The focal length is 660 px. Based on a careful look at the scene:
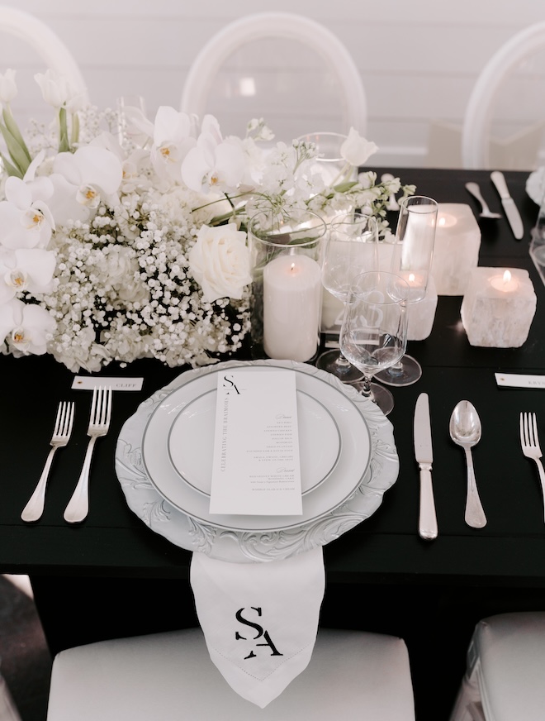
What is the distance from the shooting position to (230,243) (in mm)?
989

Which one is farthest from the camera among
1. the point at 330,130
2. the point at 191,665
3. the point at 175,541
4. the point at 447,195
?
the point at 330,130

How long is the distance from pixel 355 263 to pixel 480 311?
0.78ft

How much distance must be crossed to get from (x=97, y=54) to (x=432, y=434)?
232 cm

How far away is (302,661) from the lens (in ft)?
2.77

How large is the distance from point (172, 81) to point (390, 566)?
94.6 inches

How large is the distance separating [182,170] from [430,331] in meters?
0.52

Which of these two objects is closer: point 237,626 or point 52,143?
point 237,626

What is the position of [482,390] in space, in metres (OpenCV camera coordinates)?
(0.34, 0.05, 1.08)

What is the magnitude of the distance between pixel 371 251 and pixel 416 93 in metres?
1.94

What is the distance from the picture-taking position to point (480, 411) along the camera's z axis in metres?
1.04

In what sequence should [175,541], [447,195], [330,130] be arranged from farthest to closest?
[330,130] → [447,195] → [175,541]

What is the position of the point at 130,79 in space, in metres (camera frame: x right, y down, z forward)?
(-0.58, -1.15, 2.70)

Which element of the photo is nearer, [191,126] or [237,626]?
[237,626]

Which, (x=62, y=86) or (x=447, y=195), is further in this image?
(x=447, y=195)

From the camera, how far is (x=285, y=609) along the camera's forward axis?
0.81 metres

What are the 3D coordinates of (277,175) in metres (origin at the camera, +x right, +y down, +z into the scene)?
(0.01, -0.29, 1.04)

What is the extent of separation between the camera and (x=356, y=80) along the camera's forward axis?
188 cm

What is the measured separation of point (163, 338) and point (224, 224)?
247mm

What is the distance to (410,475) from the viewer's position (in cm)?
94

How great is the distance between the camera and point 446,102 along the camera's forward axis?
2740 millimetres

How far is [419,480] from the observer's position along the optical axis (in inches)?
36.6

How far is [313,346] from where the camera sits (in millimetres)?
1121
